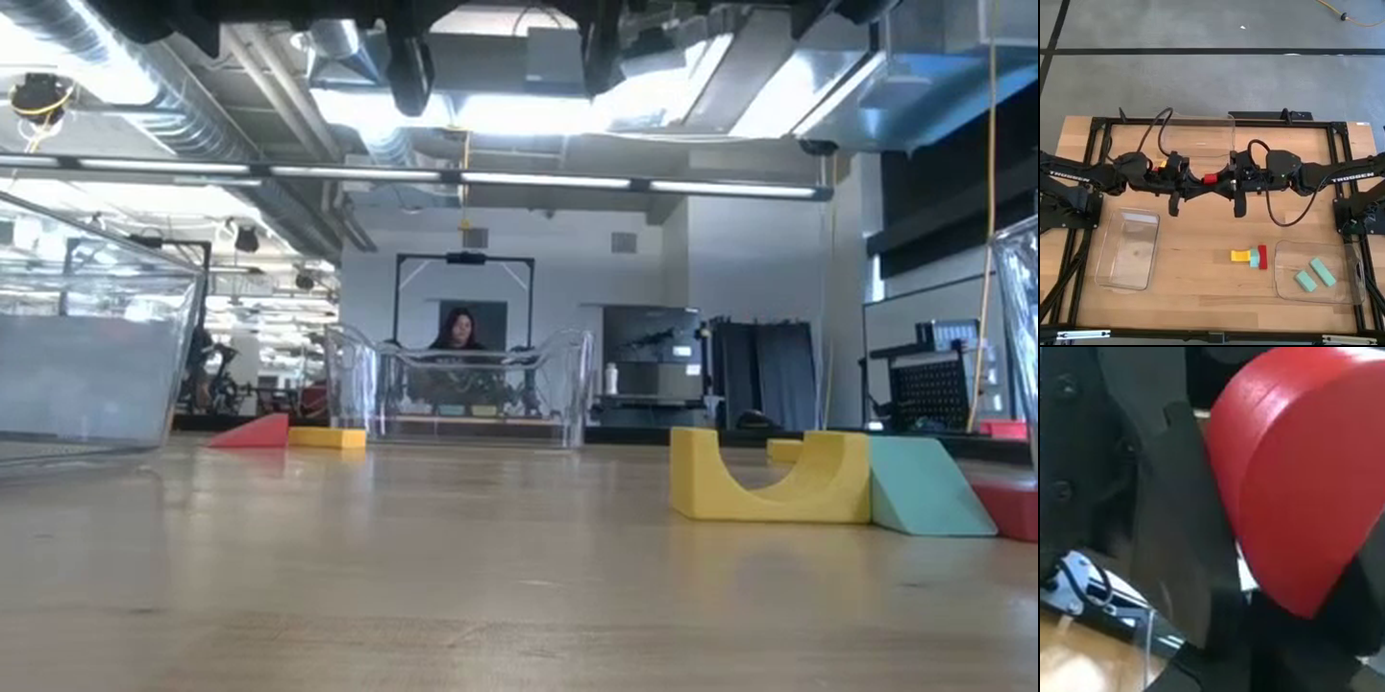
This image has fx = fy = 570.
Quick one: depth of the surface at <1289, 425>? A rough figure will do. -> around 9 cm
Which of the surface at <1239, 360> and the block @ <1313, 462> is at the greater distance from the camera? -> the surface at <1239, 360>
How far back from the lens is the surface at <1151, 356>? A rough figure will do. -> around 13 cm
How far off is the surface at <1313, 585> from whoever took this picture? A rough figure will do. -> around 10 cm
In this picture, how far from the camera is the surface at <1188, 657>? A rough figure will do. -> around 8 cm
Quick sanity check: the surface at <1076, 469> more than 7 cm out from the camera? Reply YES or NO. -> YES
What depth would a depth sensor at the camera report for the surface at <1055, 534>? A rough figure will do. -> around 15 cm
